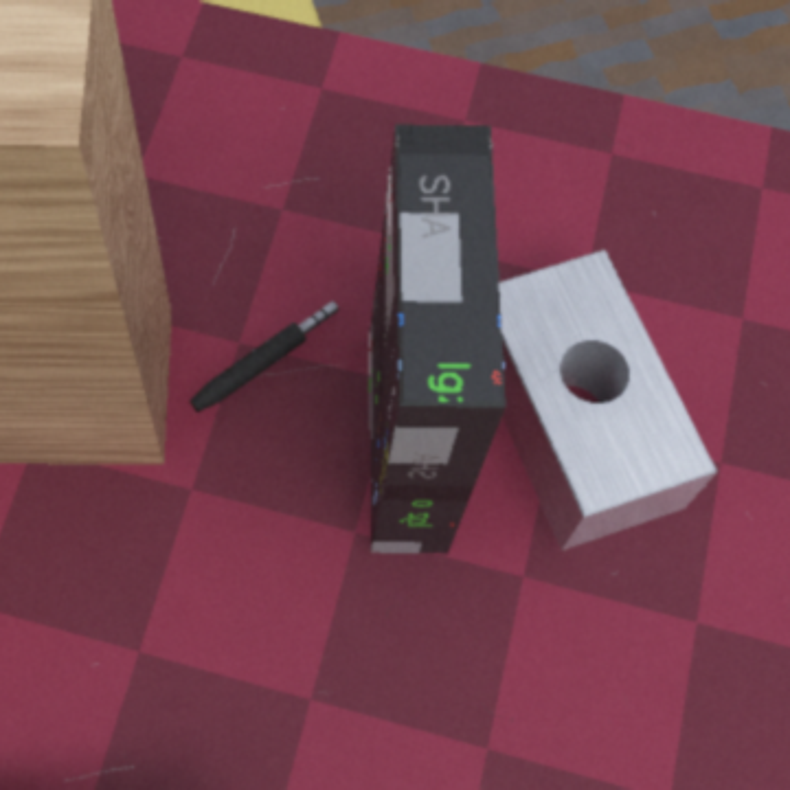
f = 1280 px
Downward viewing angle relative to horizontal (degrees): 66°
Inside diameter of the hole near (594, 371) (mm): 19 millimeters
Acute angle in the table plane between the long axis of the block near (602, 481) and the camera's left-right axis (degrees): 69°
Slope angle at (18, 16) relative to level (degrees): 0°
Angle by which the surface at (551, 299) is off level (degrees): 0°
